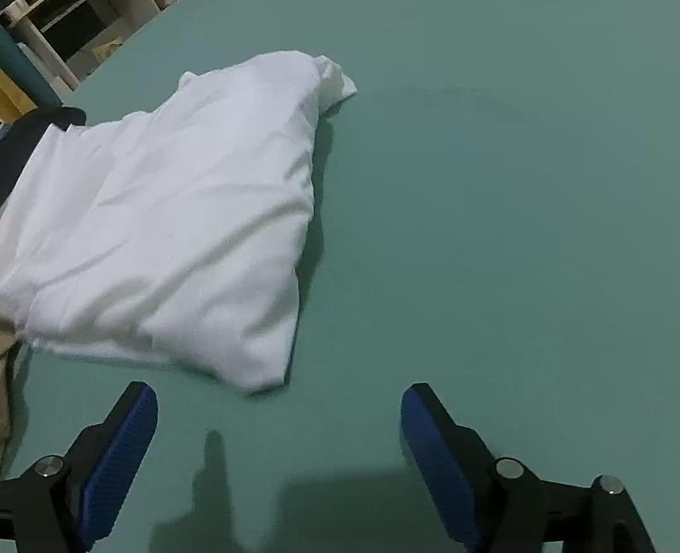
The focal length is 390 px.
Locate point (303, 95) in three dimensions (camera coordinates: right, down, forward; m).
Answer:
(-0.018, -0.105, 0.208)

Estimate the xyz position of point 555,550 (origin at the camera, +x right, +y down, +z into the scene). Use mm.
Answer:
(83, 95, 97)

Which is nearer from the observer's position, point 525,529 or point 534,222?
point 525,529

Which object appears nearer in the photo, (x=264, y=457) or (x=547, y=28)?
(x=264, y=457)

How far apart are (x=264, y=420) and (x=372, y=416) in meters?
0.046

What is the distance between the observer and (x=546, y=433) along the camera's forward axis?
120 mm

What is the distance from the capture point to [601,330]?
0.132 m

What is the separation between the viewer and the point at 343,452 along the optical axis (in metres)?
0.137

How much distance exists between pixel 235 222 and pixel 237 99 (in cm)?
7.8

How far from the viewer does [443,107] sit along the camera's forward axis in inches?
8.70

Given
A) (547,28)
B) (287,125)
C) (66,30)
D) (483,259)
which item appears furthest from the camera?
(66,30)

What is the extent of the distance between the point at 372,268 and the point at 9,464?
271 mm

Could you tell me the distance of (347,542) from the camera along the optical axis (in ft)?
0.393

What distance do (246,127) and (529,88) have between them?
0.183 meters

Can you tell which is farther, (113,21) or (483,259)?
(113,21)

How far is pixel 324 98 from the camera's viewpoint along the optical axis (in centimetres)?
23.7

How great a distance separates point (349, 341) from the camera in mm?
161

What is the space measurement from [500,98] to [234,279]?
19.5cm

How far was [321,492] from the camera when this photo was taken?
13.1 cm

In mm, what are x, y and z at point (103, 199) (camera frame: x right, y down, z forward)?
(-134, -46, 189)

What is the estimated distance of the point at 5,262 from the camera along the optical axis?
19.8 centimetres

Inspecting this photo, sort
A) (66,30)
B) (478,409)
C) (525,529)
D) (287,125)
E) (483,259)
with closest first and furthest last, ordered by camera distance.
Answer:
(525,529) → (478,409) → (483,259) → (287,125) → (66,30)

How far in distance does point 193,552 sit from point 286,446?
0.216 ft
